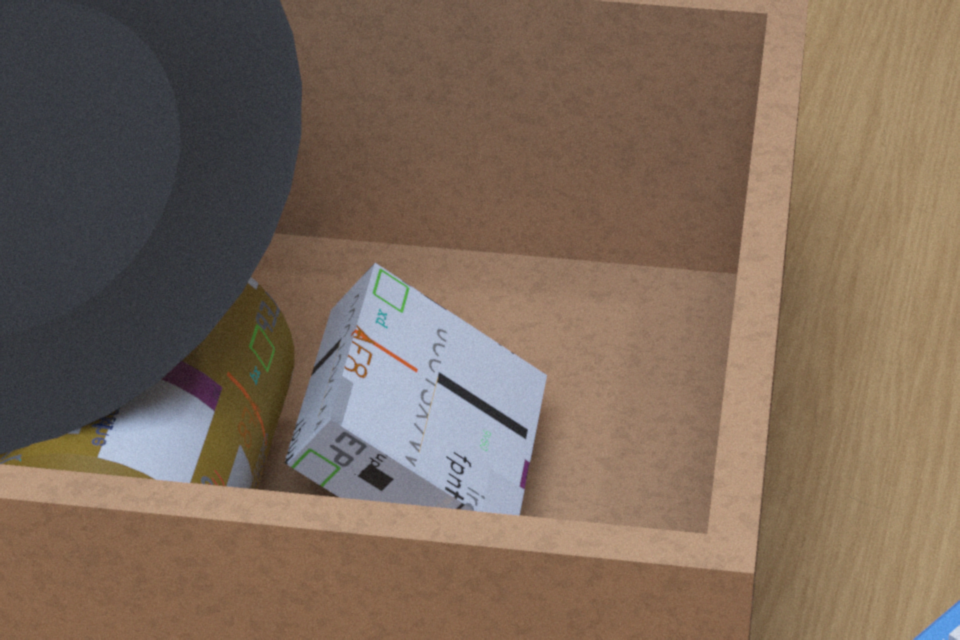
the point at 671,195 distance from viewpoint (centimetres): 101.1
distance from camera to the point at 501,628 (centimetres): 76.0
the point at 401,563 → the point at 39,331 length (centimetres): 16.8
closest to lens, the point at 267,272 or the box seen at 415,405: box seen at 415,405
